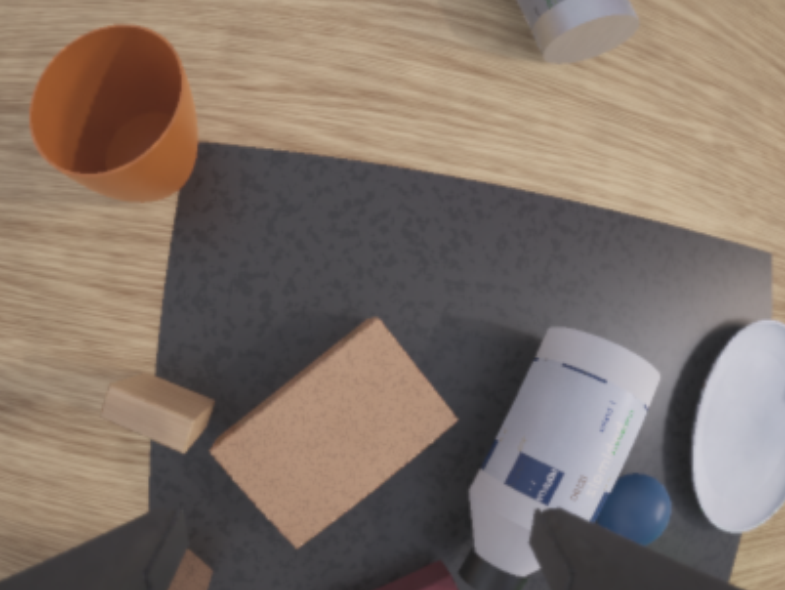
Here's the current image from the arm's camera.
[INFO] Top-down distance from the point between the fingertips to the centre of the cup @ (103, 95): 14.5 cm
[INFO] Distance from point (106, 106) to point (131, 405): 12.8 cm
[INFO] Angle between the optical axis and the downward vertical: 12 degrees
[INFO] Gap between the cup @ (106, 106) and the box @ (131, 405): 6.9 cm
